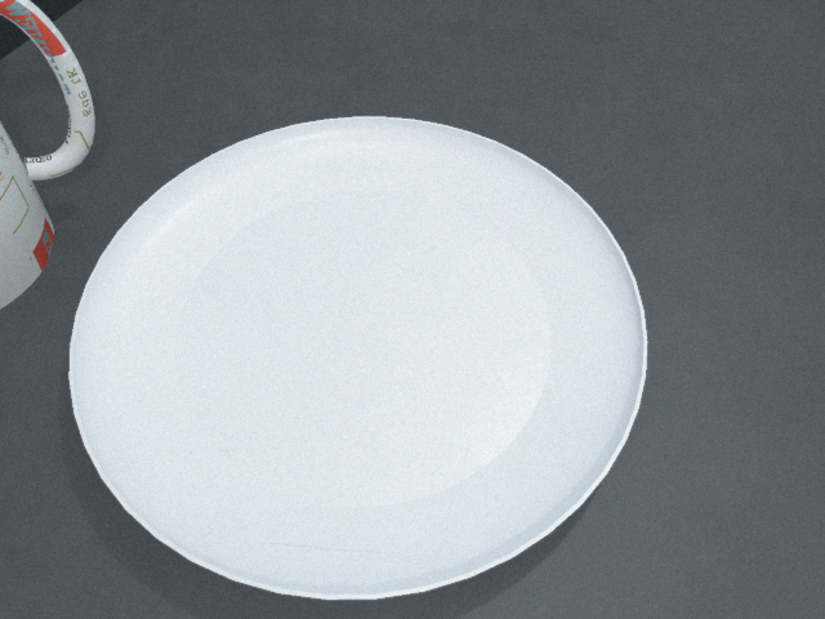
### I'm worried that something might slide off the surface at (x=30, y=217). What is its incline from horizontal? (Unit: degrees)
85 deg.

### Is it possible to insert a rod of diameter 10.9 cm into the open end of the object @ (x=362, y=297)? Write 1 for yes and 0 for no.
1

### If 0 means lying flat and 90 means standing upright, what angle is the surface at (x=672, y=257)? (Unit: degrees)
0 deg.

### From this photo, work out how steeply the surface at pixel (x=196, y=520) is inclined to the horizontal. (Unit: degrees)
25 deg.

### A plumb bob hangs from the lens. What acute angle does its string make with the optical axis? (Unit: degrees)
35 deg.

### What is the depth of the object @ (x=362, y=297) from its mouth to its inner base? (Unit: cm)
1.7 cm.

